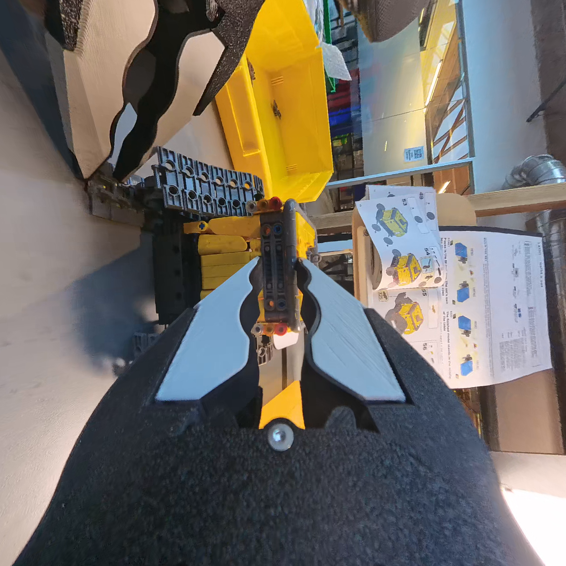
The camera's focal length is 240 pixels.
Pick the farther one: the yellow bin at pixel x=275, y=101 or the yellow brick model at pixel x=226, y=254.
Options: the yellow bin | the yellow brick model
the yellow bin
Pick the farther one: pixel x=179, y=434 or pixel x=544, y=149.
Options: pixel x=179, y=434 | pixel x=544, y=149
pixel x=544, y=149
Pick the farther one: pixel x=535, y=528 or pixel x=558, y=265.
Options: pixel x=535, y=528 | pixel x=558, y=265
pixel x=558, y=265
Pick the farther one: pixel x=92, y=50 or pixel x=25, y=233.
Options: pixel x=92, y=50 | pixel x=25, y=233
pixel x=25, y=233
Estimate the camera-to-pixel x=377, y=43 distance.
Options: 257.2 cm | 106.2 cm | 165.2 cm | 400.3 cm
400.3 cm
